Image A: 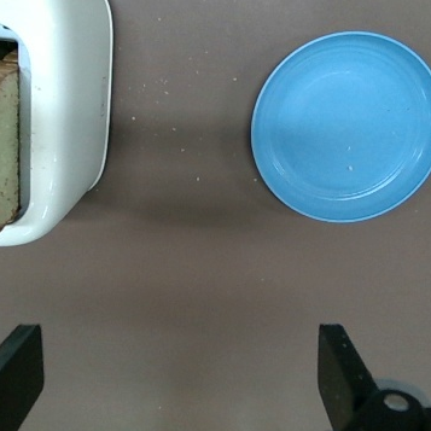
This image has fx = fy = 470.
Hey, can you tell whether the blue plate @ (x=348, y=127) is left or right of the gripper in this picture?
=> right
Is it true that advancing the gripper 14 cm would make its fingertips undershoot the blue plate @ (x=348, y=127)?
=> yes
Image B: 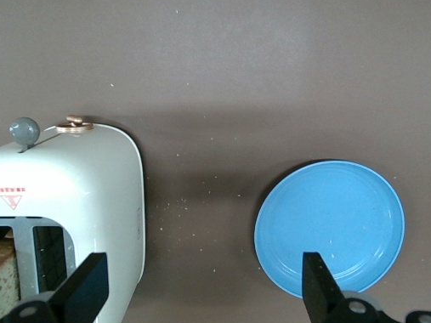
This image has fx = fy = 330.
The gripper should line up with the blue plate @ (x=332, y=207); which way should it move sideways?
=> right
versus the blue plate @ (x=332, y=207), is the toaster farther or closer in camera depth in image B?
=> closer
